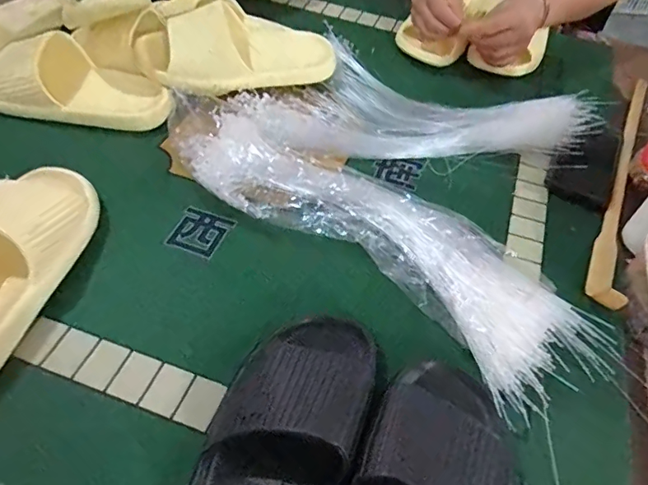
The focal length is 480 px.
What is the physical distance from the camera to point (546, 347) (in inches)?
15.98

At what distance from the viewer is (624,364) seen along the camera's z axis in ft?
1.391

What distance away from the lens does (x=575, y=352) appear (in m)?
0.413

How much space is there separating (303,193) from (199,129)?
0.126 m

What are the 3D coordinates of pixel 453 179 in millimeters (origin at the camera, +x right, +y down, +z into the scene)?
(158, -77, 576)

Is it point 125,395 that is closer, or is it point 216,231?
point 125,395

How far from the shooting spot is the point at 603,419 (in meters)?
0.391

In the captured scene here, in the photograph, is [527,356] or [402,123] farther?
[402,123]

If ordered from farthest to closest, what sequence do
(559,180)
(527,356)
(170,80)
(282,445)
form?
(170,80) → (559,180) → (527,356) → (282,445)

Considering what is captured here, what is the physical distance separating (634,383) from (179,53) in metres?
0.626

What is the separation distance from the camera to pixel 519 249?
0.515 m

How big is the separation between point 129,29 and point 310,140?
0.300 m

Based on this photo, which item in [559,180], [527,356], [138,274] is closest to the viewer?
[527,356]

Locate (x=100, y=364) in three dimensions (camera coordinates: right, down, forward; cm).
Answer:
(-19.2, 10.5, 42.1)

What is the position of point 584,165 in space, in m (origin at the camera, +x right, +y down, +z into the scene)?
(0.317, -0.094, 0.569)

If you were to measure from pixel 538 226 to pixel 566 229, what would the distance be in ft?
0.099

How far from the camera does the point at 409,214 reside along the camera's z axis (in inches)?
19.16

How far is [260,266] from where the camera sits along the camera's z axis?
1.627 ft

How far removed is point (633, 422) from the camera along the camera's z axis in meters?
0.393

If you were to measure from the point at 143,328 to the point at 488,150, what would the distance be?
456mm

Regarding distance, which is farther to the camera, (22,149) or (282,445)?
(22,149)

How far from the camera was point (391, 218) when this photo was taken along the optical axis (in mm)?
486

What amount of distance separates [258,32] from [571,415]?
23.53 inches
